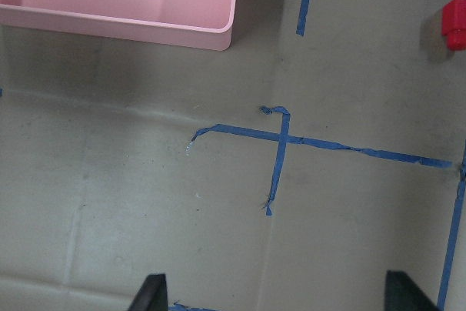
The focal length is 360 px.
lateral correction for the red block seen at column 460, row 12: Right.
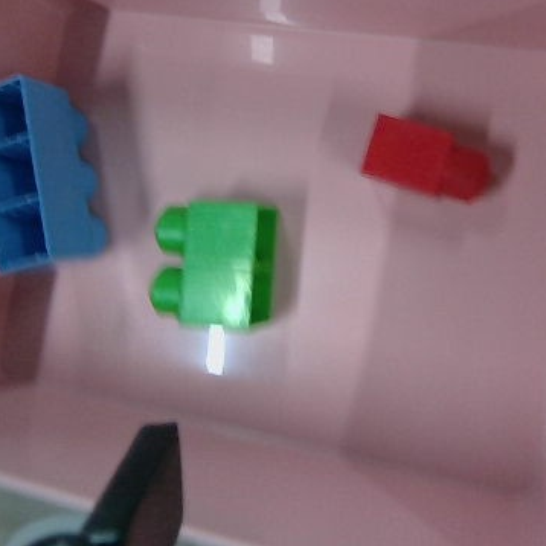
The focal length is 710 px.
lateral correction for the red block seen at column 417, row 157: Right.
